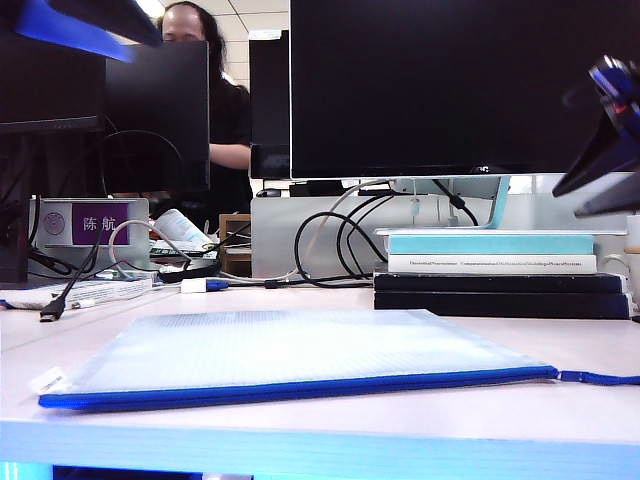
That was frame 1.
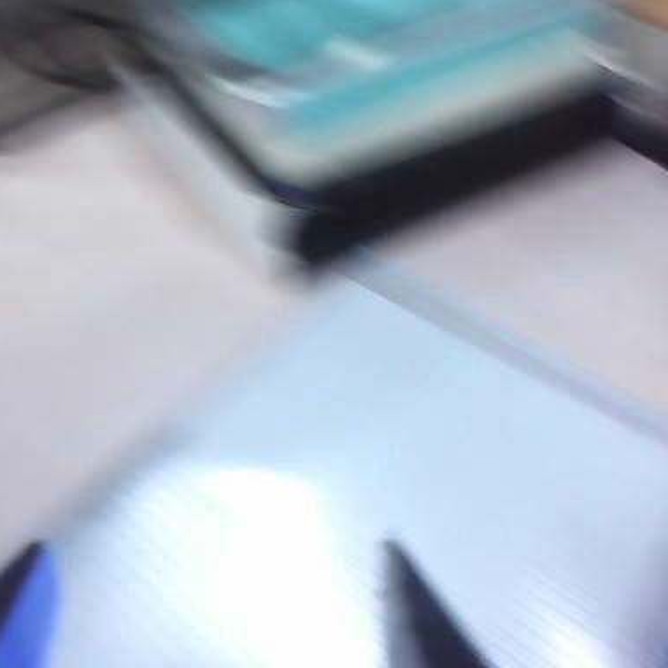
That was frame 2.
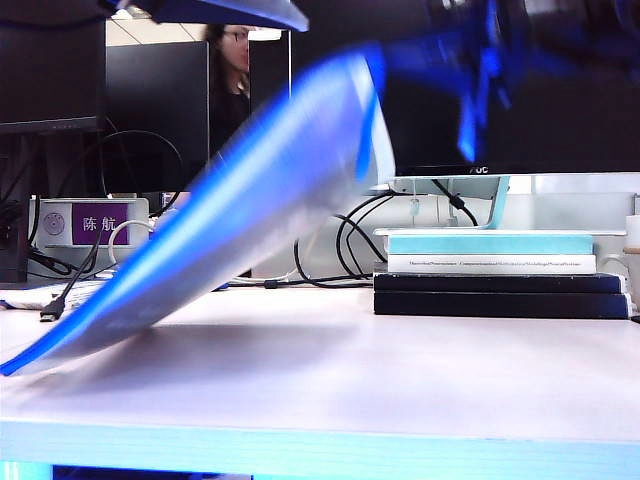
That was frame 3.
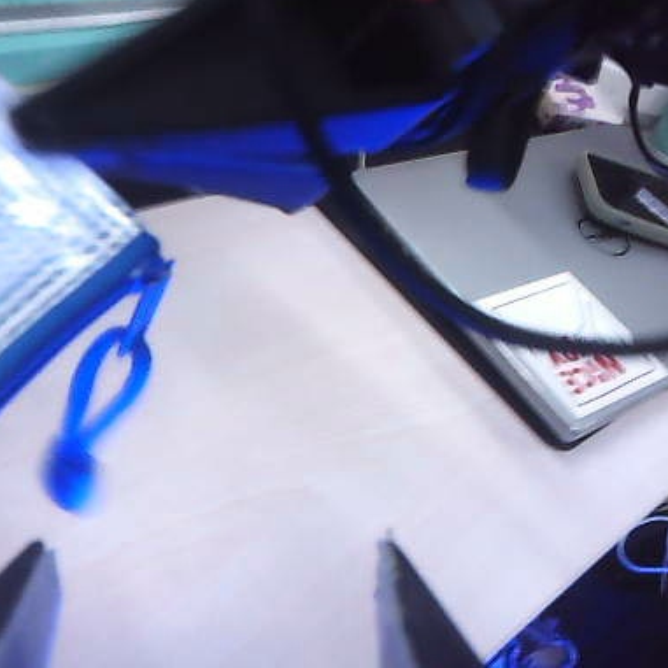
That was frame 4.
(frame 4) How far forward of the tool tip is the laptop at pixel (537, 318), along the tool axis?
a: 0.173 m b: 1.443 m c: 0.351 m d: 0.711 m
c
